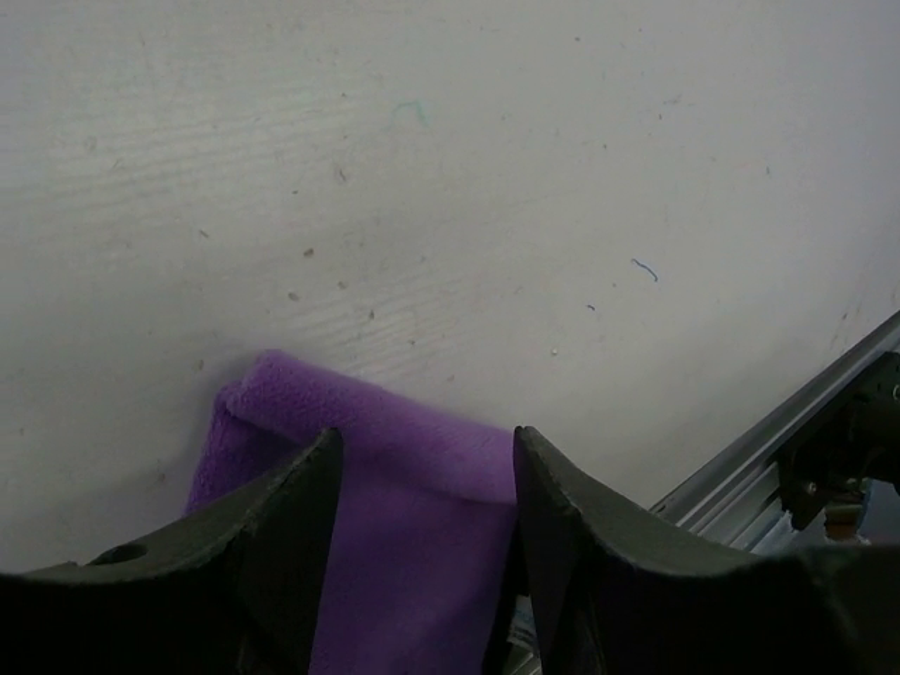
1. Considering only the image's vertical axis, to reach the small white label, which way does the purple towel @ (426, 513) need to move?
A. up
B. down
B
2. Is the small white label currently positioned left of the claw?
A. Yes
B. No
B
